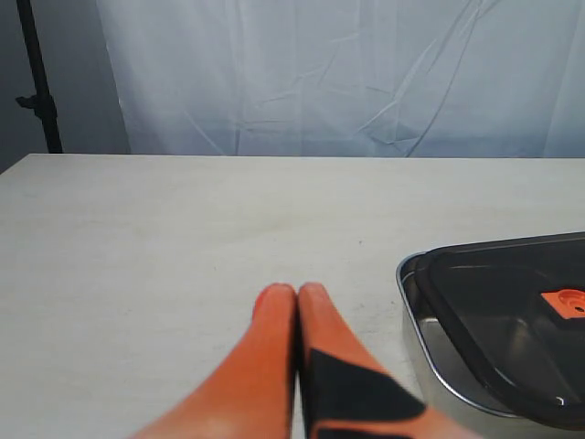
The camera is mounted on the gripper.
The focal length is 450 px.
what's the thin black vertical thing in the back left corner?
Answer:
It looks like a pole, probably part of a stand, with a clamp or knob on it.
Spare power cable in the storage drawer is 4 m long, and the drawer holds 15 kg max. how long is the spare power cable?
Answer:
The spare power cable is 4 m long.
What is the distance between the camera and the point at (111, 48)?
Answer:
Looks like 28.4 in.
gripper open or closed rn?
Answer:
closed, fingertips together
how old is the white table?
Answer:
can't tell from the photo
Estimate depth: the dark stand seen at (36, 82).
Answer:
28.7 in or so.
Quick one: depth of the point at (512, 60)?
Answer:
27.6 in, roughly.
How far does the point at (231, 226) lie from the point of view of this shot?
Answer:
I'd say 20.8 in.
